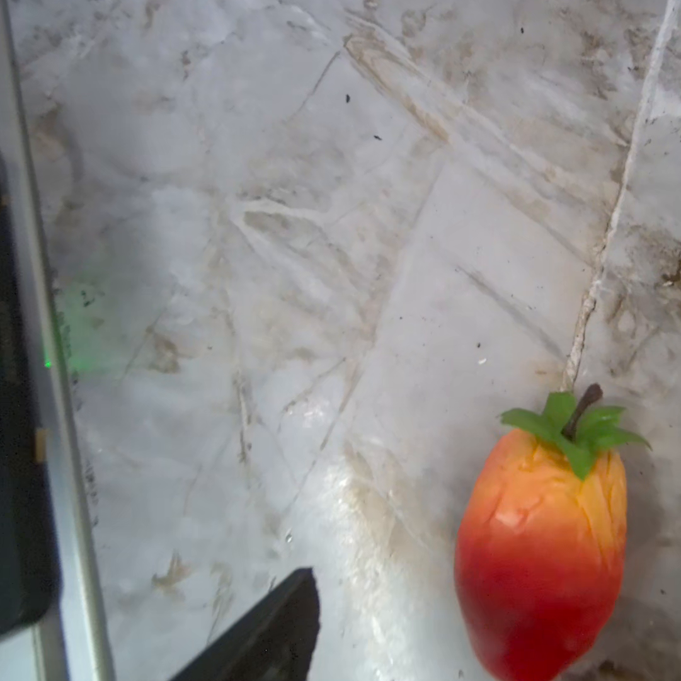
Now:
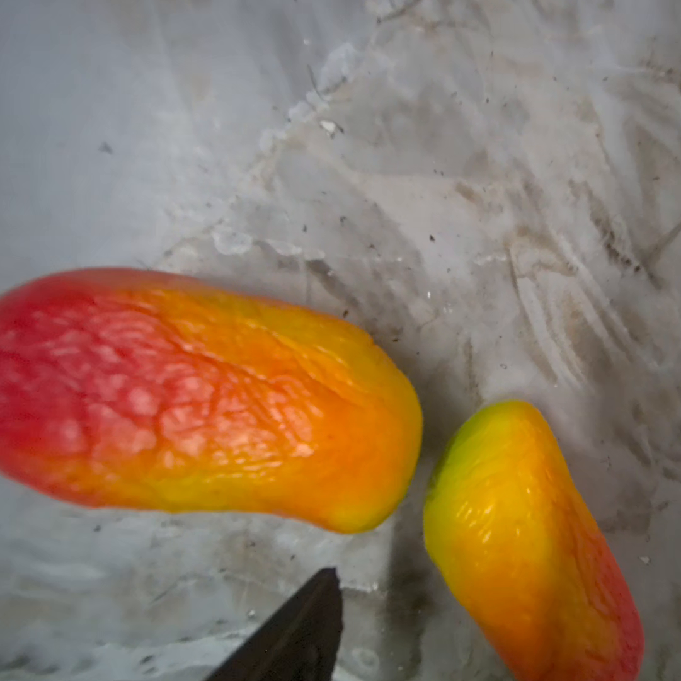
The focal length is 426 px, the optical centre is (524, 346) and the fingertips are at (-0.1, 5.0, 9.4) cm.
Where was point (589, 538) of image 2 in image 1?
out of view
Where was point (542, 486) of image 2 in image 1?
out of view
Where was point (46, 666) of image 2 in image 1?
out of view
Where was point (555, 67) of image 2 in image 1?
[666, 419]
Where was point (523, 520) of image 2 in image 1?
out of view
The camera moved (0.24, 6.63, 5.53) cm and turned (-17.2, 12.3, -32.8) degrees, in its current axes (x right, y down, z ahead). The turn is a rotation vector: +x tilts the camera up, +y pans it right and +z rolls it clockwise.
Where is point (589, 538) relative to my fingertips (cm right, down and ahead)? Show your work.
Same point in image 1: out of view, so can't triangulate
Depth ≈ 10.6 cm
Right of the camera ≈ 1.6 cm
Down from the camera ≈ 4.5 cm
From the fingertips = (right, down, depth) − fingertips = (1.6, 4.5, 10.6) − (-0.1, 5.0, 9.4) = (1.7, -0.5, 1.2) cm
If I closed now, would that point be between the fingertips? maybe
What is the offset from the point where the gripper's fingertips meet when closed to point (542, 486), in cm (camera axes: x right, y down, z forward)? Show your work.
Same point in image 1: out of view, so can't triangulate
Depth ≈ 9.9 cm
Right of the camera ≈ 0.4 cm
Down from the camera ≈ 3.0 cm
From the fingertips = (right, down, depth) − fingertips = (0.4, 3.0, 9.9) − (-0.1, 5.0, 9.4) = (0.5, -2.0, 0.5) cm
If I closed now, would that point be between the fingertips? maybe
